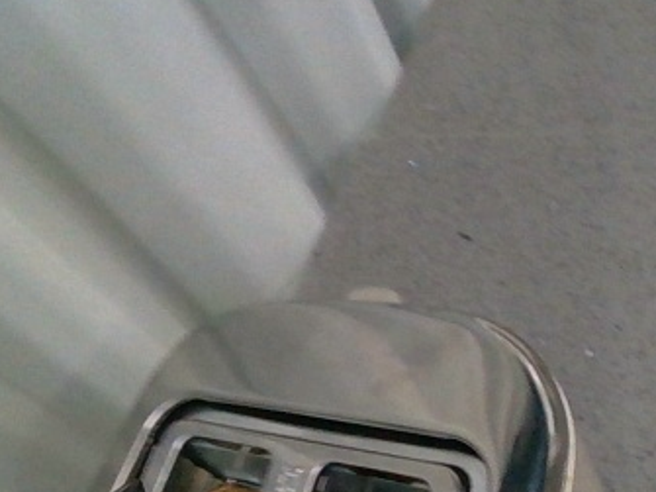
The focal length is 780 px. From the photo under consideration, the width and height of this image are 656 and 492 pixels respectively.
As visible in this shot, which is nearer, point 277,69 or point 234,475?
point 234,475

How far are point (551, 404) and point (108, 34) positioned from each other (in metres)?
0.30

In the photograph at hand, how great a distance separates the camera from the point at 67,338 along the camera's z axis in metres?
0.41

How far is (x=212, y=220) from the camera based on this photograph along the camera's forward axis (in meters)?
0.49

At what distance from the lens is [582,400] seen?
1.307 ft

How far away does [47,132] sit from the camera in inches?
16.94

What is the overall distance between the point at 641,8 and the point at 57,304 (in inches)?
17.26

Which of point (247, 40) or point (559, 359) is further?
point (247, 40)

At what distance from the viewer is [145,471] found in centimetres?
26.3

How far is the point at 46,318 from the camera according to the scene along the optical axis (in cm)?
40.2

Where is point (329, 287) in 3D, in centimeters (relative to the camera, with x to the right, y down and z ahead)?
(0.2, 2.9, 53.5)

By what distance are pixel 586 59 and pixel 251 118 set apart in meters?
0.25

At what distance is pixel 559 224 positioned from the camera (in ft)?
1.56

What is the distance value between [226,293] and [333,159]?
148mm

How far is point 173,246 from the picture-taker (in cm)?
49.0

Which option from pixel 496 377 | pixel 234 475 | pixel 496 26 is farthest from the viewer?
pixel 496 26

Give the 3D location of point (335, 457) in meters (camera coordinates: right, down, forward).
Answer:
(0.002, 0.064, 0.231)

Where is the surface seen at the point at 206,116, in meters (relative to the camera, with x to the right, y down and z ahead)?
(-0.068, -0.072, 0.457)

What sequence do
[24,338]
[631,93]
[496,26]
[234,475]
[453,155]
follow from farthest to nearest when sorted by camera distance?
[496,26]
[453,155]
[631,93]
[24,338]
[234,475]

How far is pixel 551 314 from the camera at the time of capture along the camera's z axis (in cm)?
44.0

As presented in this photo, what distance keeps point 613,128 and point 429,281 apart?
156 mm

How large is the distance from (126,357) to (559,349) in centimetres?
23.9
